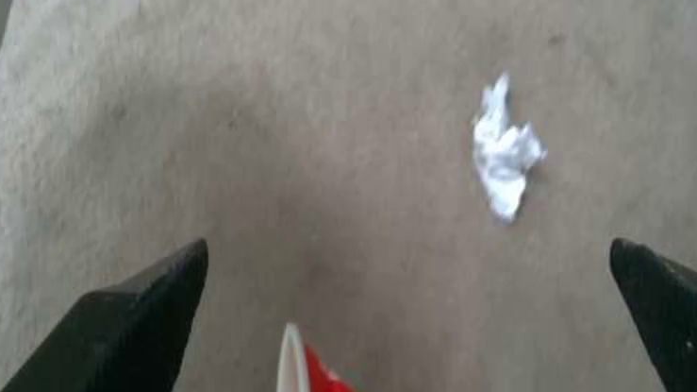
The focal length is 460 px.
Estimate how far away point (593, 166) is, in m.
0.333
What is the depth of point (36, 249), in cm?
33.6
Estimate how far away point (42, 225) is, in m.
0.342
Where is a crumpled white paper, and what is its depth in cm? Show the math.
Position in the image: (505, 151)
Opposite edges: (474, 164), (535, 133)
Span in pixels = sqrt((535 - 474)^2 + (164 - 133)^2) = 68 px
True span ≈ 4.8 cm
Depth = focal length * true span / span in pixels = 460 * 4.8 / 68 = 32.5 cm
